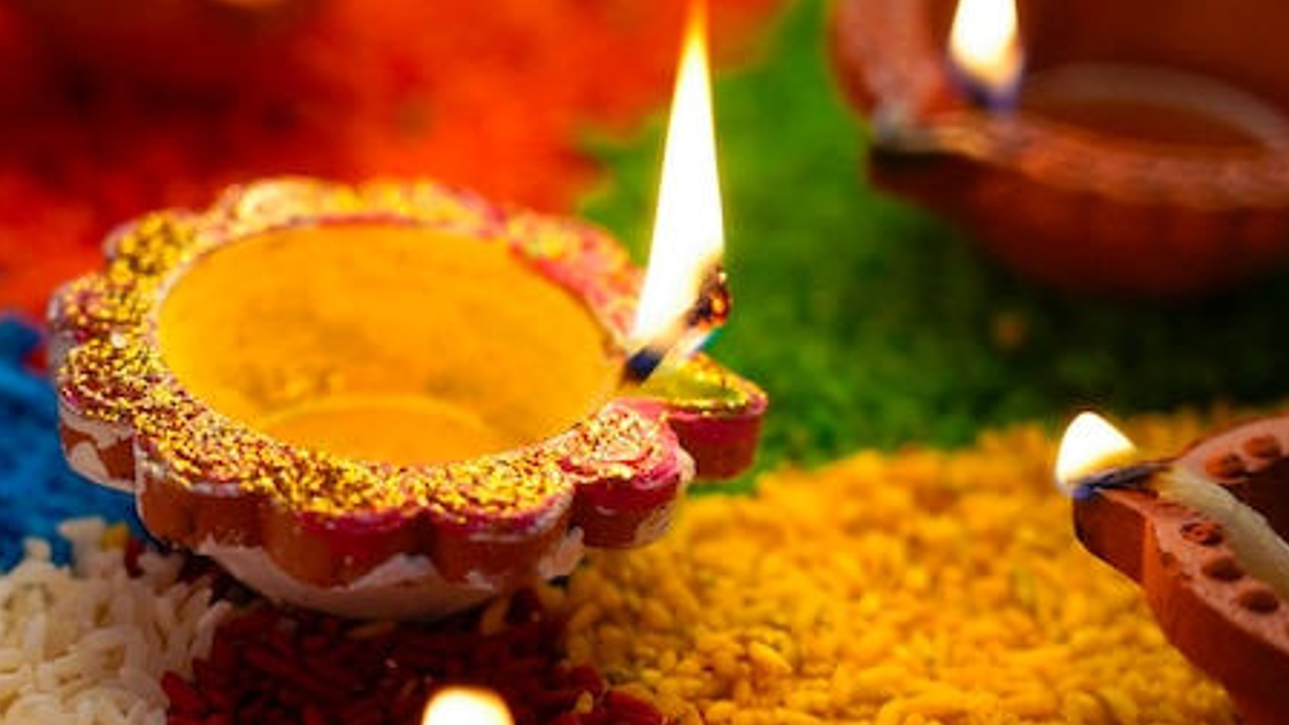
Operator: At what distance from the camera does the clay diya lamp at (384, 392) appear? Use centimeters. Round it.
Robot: 39 cm
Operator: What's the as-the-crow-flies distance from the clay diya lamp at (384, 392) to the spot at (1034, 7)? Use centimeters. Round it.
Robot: 13 cm
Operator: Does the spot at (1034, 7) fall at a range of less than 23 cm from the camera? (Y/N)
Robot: N
